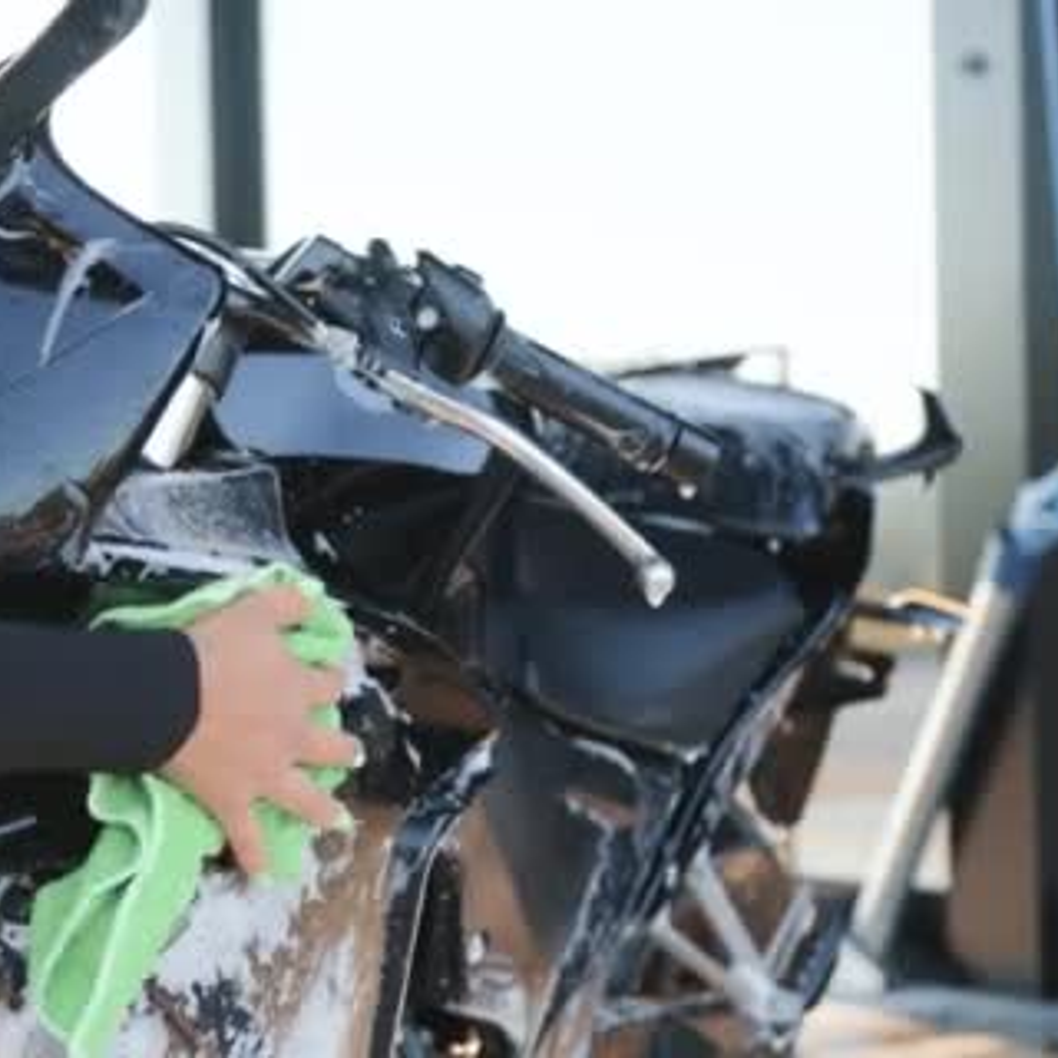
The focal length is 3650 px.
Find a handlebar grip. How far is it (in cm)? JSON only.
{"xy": [603, 411], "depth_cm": 142.0}
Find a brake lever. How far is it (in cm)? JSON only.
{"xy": [464, 414], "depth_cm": 129.8}
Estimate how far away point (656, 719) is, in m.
1.720
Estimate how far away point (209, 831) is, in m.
1.203
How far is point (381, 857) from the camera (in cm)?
134.6
